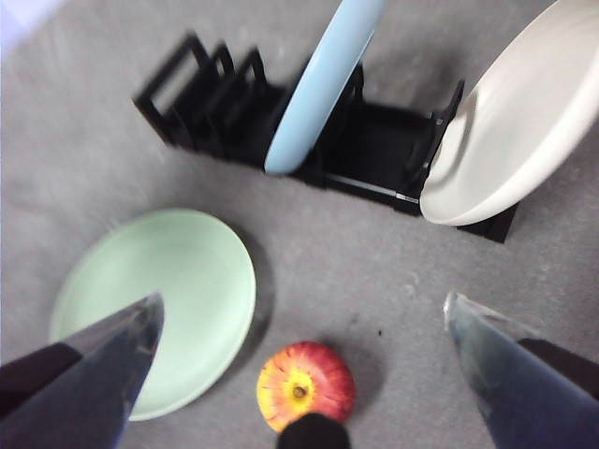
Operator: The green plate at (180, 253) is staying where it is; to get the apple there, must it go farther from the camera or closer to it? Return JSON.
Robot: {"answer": "farther"}
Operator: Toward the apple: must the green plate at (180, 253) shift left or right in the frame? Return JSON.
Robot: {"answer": "right"}
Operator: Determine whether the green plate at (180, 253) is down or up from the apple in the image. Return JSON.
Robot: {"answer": "up"}
